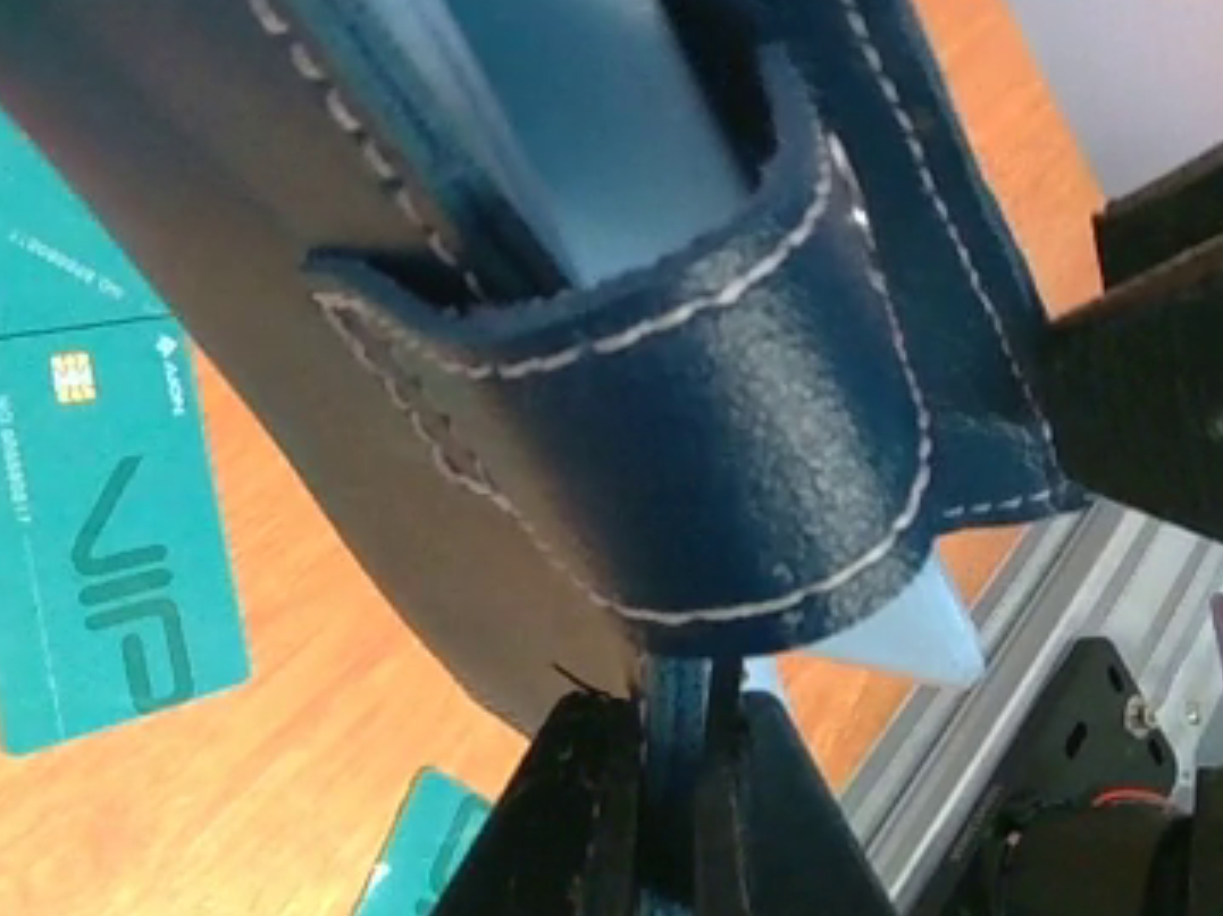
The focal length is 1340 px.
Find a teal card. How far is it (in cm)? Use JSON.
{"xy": [444, 815], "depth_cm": 32.5}
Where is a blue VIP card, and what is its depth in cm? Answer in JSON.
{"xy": [73, 430], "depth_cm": 28.9}
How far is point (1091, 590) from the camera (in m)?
0.51
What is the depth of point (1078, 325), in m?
0.11
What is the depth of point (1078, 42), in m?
0.61
